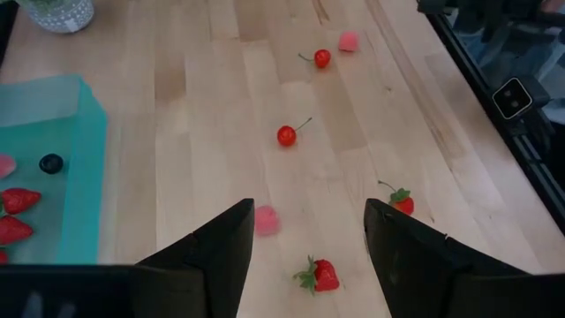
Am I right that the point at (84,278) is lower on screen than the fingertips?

Yes

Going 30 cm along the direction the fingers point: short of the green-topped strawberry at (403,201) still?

No

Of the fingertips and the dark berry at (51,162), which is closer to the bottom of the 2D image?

The fingertips

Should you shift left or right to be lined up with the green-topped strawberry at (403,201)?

Right

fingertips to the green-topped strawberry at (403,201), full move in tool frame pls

Right 128 mm, down 103 mm, forward 203 mm

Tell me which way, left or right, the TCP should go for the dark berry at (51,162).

Left

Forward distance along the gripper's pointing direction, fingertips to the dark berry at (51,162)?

238 mm

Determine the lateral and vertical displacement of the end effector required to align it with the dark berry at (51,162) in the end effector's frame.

Left 306 mm, down 67 mm

